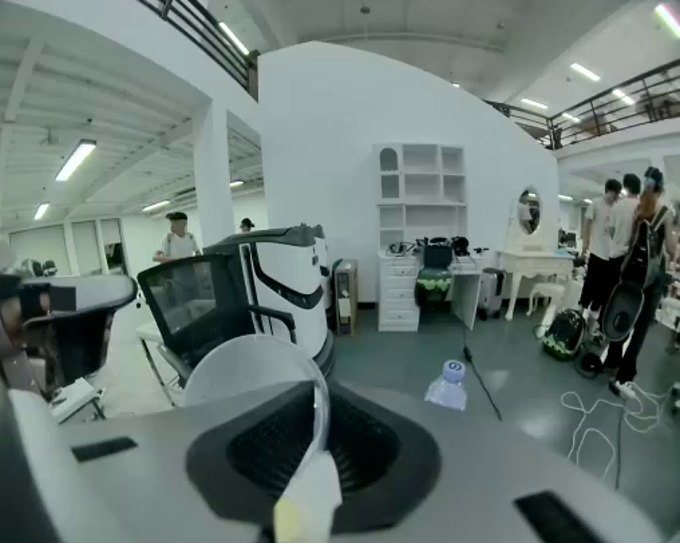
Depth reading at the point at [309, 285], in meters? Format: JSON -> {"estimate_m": 1.20}
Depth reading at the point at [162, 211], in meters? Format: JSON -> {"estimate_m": 4.41}
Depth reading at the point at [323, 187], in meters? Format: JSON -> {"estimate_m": 2.20}
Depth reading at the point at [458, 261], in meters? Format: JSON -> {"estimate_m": 1.69}
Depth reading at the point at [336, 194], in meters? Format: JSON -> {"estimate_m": 2.20}
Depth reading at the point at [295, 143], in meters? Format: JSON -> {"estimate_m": 2.11}
